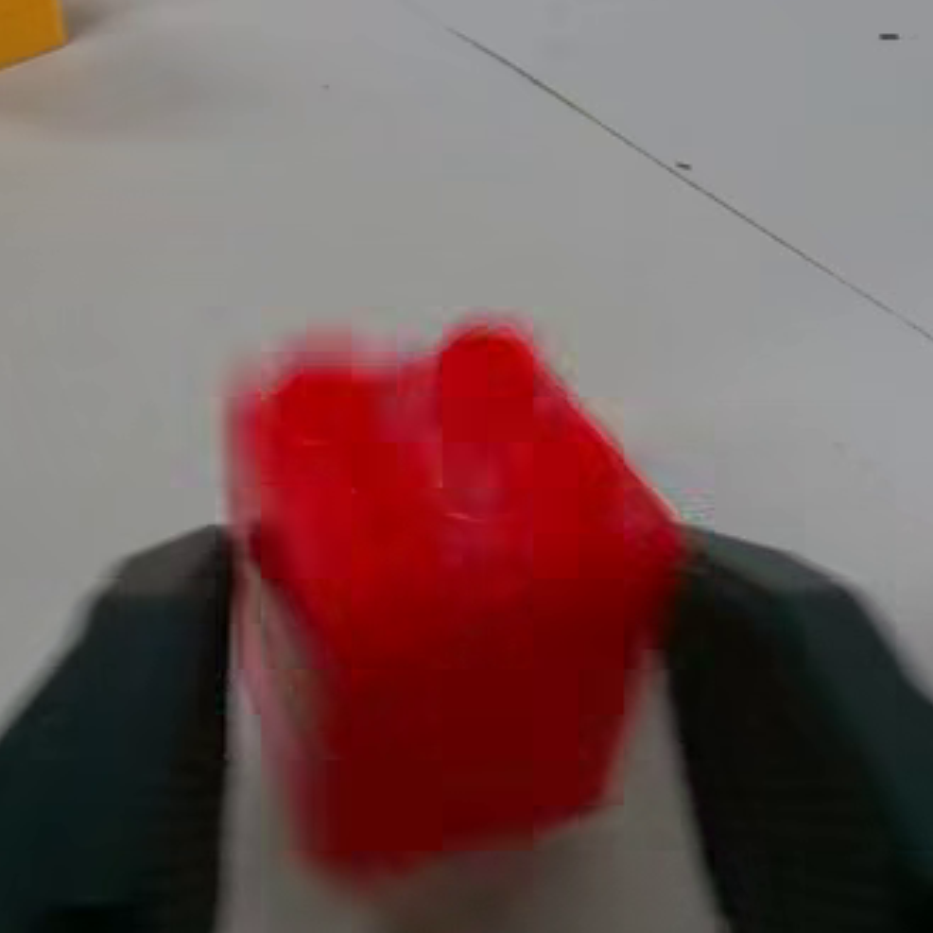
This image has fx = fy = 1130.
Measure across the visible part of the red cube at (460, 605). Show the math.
Actual size ≈ 4.5 cm
Edges: (437, 350), (483, 847)
Size in pixels = sqrt((483 - 437)^2 + (847 - 350)^2) = 499 px
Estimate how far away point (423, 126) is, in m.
0.202
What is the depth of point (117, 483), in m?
0.141
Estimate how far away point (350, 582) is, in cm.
8.5
